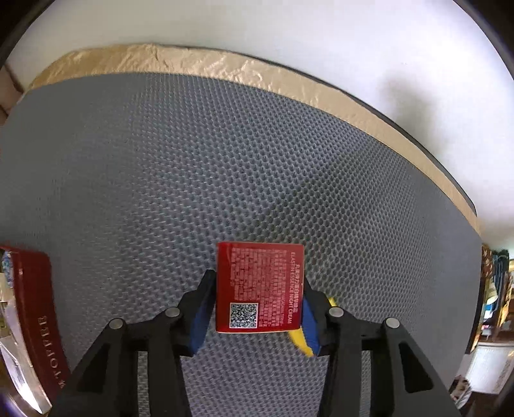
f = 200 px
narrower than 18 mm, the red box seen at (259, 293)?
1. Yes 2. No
2
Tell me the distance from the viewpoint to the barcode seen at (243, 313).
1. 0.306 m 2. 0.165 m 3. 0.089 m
3
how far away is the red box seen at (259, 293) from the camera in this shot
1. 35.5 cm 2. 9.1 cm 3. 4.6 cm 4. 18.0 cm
2
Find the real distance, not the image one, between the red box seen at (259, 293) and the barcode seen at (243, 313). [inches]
0.5 in
